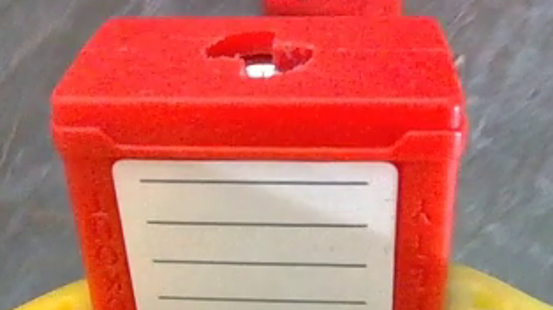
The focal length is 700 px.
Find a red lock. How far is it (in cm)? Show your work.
Position in the image: (261, 164)
Edges: (78, 228), (449, 228)
Size in the image = 449 - 78 = 371 px
Physical size: about 3.6 cm
Distance = focal length * physical size / size in the image = 700 * 3.6 / 371 = 6.8 cm
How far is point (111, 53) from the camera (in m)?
0.070
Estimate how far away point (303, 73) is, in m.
0.065
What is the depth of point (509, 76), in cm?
20.5
